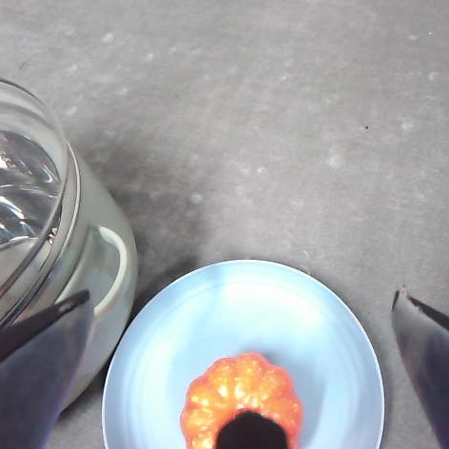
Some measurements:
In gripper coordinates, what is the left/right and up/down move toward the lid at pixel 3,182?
Left by 20.6cm, down by 3.2cm
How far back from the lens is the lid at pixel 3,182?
37.0cm
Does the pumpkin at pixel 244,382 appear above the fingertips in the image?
No
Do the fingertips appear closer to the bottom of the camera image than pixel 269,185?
Yes
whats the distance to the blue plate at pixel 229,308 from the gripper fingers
23.1cm
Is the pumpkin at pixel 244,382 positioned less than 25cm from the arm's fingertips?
Yes
